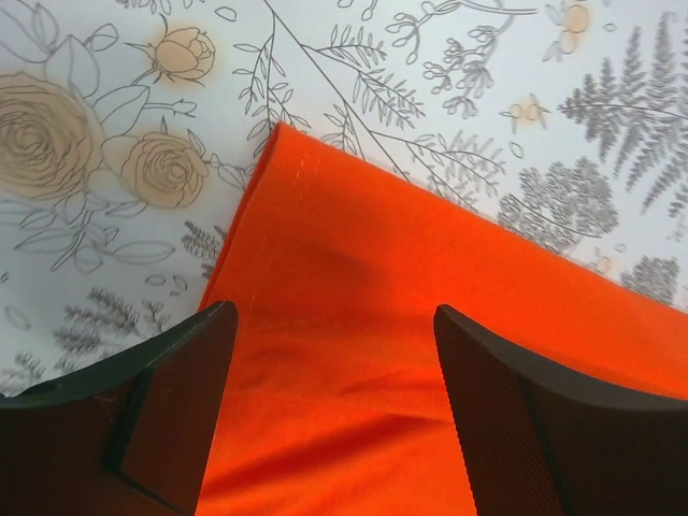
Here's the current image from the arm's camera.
[request] depth check: the spot at 173,126 vs the spot at 417,115, which is farther
[reply] The spot at 417,115 sits farther back.
[request] The spot at 516,113 further away than the spot at 243,195? (yes/no)
[reply] Yes.
[request] depth of the spot at 125,377
Give it in inches.
[reply] I'd estimate 3.2 inches.
[request] please estimate depth for the spot at 561,79
Give it in inches.
[reply] Close to 7.4 inches.
[request] How far back from the lens is the spot at 543,343 in inches?
[reply] I'd estimate 8.6 inches.
